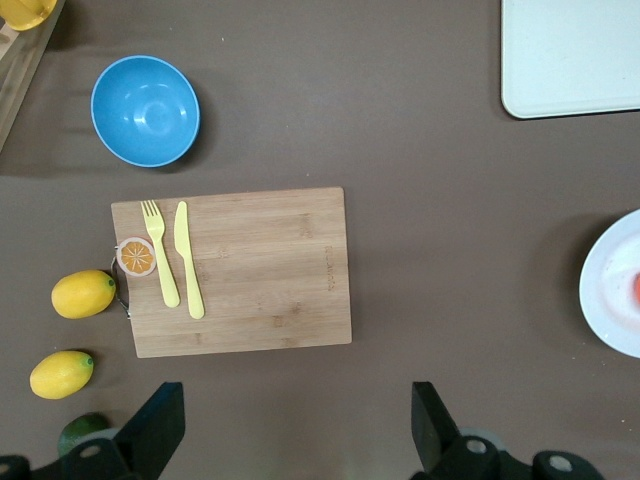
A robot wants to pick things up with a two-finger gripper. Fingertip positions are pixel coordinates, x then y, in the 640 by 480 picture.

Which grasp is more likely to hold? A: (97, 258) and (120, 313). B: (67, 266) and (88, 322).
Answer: B

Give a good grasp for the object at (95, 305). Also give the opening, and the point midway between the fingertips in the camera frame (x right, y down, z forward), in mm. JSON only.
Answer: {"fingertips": [[70, 266], [104, 317]], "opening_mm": 85, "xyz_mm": [-335, 68, 548]}

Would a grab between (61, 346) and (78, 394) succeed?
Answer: Yes

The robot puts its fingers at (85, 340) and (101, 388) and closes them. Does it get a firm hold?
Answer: No

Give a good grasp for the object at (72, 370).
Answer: [[45, 349], [87, 391]]

